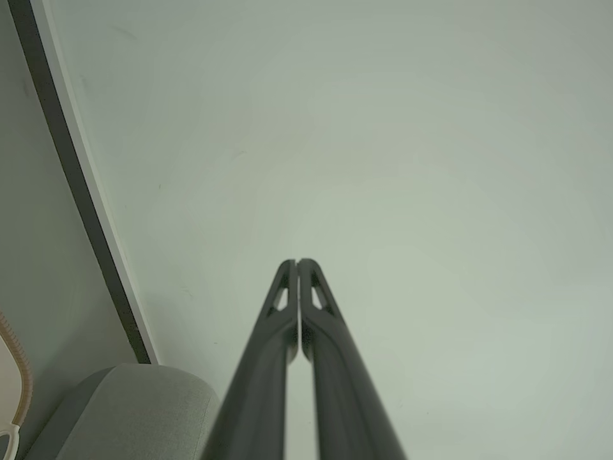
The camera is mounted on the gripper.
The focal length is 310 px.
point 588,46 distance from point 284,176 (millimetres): 577
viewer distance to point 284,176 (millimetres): 650
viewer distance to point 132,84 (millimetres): 559
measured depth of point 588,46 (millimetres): 537
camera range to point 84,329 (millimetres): 690
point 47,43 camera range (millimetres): 513
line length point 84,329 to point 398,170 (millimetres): 797
